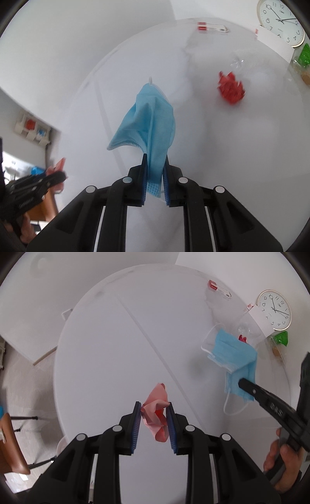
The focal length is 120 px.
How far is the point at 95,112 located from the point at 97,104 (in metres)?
0.031

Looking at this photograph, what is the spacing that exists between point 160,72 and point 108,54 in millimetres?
358

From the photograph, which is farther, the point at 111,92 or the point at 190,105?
the point at 111,92

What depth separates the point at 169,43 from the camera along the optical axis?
37.9cm

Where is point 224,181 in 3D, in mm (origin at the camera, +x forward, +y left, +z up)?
(161, -117, -91)

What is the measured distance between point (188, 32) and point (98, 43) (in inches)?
26.23

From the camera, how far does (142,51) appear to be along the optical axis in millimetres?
396

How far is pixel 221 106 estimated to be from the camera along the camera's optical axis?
0.219 m

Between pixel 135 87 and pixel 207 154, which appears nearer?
pixel 207 154

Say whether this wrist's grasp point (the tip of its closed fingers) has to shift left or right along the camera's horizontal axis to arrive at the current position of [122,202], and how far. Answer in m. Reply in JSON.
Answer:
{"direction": "left", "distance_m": 0.019}

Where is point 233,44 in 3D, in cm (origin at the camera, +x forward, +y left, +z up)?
(29.8, -30.3, 32.2)

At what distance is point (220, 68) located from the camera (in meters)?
0.261

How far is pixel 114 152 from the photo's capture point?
242 millimetres

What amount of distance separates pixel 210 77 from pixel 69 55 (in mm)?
928

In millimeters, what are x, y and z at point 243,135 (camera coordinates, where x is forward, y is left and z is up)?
(181, -170, -15)

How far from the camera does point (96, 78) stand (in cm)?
40.4

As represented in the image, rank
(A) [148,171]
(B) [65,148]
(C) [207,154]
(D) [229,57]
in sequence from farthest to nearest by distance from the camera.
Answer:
(B) [65,148] > (D) [229,57] > (C) [207,154] > (A) [148,171]

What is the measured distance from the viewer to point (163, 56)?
342 mm

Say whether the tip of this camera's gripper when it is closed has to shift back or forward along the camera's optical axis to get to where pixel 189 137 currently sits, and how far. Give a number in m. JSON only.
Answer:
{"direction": "forward", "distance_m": 0.083}

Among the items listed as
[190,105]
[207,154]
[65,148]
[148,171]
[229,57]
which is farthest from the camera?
[65,148]

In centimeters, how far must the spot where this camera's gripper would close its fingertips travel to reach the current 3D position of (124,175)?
12.0

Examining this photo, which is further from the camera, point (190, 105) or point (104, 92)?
point (104, 92)

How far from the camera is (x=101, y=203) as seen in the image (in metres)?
0.061

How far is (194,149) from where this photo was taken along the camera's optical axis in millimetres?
201

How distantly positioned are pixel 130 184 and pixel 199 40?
50.5 cm

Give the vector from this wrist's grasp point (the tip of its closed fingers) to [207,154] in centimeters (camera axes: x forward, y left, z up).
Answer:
(6.1, -9.1, -1.0)

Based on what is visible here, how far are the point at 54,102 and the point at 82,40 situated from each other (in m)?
0.552
